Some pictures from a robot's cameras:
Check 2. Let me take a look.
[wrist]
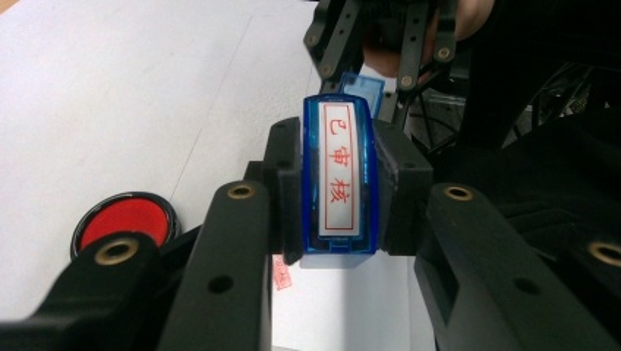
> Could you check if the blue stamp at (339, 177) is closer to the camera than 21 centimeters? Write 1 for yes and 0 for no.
1
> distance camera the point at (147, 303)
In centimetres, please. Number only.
5.9
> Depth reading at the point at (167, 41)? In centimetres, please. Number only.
37.8
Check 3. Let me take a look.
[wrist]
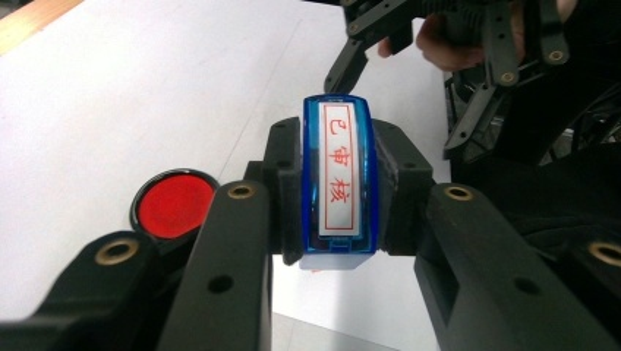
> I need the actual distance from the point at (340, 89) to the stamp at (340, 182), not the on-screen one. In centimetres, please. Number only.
12.6
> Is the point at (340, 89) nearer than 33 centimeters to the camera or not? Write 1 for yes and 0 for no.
1
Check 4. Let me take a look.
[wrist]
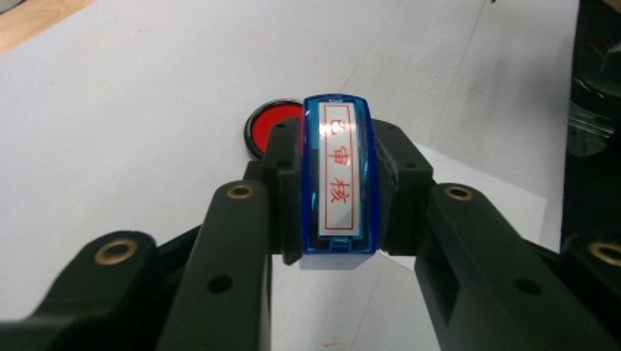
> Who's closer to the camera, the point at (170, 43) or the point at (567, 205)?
point at (567, 205)
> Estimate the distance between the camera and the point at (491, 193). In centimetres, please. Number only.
24.4
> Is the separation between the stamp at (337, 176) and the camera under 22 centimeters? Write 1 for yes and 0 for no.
1
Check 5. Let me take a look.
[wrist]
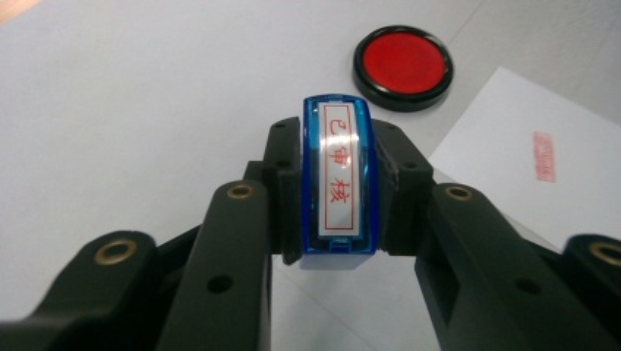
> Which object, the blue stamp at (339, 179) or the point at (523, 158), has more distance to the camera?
point at (523, 158)
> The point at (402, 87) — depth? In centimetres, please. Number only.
20.8
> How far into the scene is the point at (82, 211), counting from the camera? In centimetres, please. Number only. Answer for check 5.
18.6
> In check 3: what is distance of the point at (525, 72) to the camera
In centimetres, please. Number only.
16.4
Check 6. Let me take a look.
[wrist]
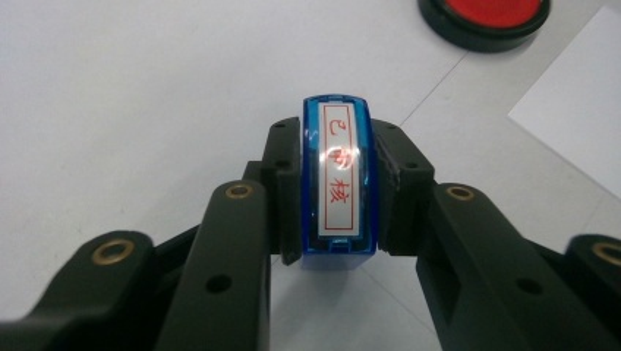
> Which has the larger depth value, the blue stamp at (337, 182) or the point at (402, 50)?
point at (402, 50)
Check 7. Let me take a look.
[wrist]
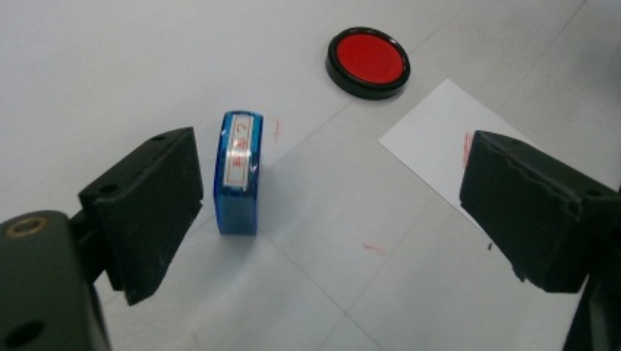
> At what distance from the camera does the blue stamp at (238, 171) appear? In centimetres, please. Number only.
14.6
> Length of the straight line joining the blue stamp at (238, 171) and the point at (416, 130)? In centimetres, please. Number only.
15.3
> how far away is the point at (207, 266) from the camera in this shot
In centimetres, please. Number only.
17.0
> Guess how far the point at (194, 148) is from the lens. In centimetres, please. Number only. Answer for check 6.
14.7
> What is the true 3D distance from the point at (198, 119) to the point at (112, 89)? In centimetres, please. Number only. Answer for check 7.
6.2
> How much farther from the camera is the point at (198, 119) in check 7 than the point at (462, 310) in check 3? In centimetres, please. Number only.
15.2
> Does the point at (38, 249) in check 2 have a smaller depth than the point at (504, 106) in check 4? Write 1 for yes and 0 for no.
1
